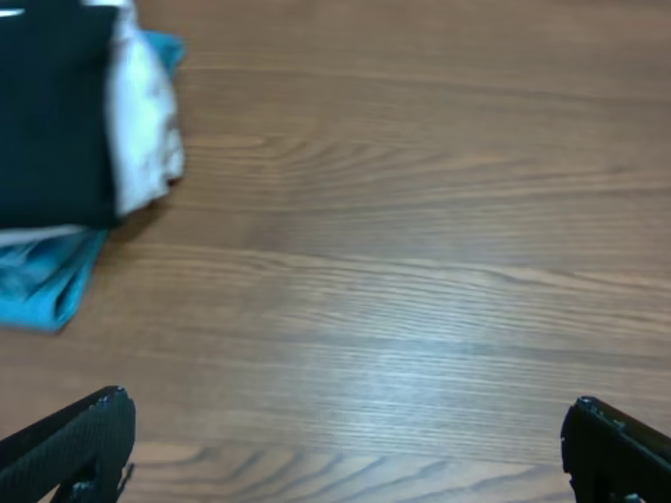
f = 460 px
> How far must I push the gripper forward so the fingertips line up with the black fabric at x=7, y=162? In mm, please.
Approximately 205 millimeters
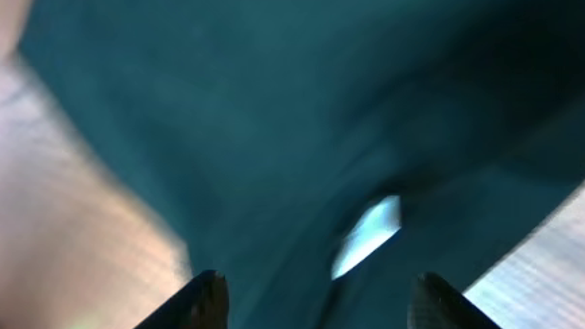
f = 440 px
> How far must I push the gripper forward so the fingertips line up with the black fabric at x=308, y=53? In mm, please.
Approximately 111 millimeters
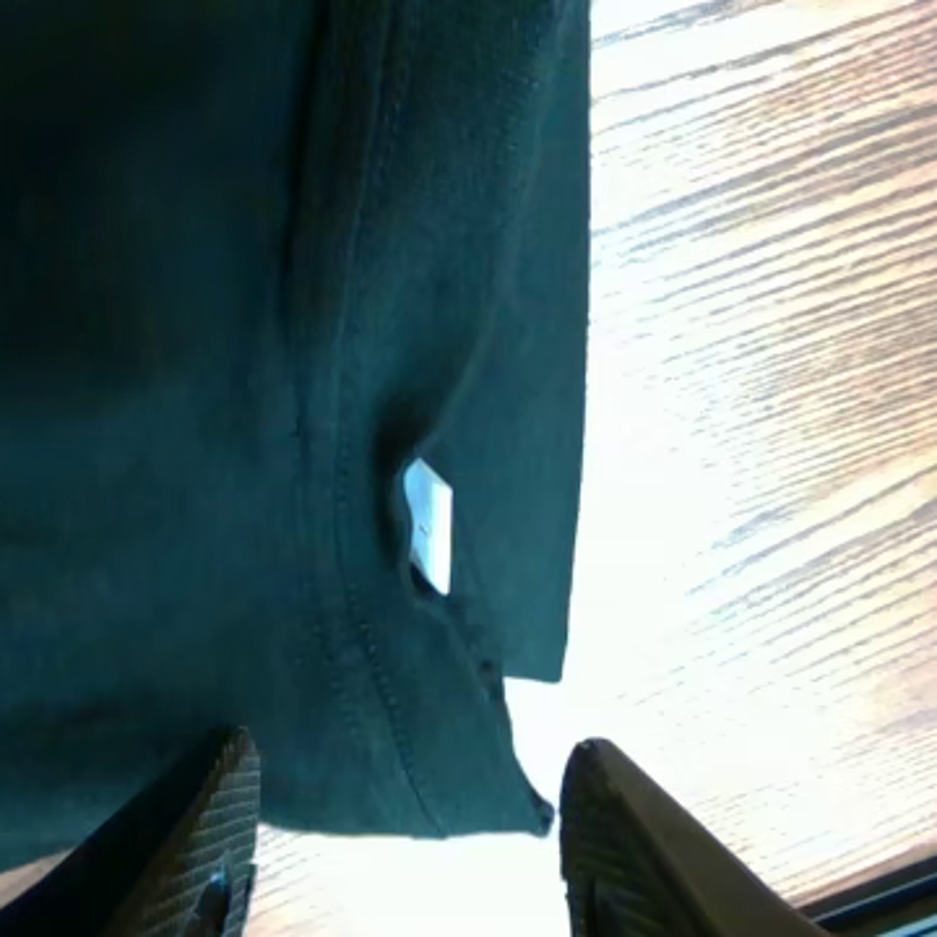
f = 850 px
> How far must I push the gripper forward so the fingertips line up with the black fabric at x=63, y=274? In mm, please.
Approximately 85 millimeters
